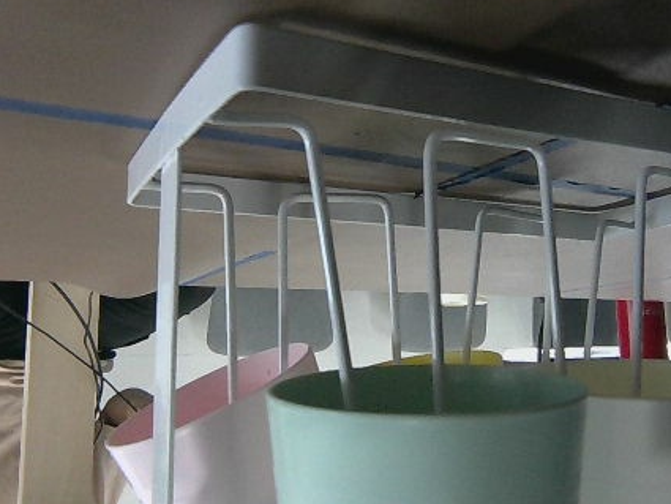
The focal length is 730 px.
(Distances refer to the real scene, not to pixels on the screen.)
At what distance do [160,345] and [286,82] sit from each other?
0.089m

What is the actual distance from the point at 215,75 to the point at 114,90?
46 millimetres

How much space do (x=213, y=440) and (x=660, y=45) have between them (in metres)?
0.170

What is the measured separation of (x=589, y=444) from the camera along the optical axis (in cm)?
18.2

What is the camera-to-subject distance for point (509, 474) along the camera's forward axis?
0.143 meters

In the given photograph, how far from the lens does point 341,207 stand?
0.301 meters

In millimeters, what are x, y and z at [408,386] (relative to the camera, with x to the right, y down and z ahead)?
(21, 39, 215)

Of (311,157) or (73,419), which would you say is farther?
(73,419)

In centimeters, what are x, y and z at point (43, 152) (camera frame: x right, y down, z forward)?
(-9.7, -3.3, 25.4)

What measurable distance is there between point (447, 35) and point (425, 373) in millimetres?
99

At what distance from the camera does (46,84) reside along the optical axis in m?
0.194

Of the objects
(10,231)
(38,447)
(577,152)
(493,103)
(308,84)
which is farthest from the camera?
(38,447)

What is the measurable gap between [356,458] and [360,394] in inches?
2.57

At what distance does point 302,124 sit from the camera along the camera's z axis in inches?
7.31

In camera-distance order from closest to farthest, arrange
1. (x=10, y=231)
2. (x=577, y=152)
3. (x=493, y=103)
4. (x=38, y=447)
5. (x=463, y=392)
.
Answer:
(x=493, y=103)
(x=463, y=392)
(x=577, y=152)
(x=10, y=231)
(x=38, y=447)

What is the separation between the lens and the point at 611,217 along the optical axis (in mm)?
354

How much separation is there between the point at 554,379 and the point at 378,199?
11.1 centimetres

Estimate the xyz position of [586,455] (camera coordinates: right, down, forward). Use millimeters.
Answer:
(63, 52, 182)

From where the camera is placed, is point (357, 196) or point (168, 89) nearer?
point (168, 89)

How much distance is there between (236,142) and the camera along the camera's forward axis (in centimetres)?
24.2

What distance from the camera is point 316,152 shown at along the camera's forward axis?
0.618 ft

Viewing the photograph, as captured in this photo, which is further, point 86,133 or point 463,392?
point 86,133

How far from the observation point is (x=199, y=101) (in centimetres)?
17.7
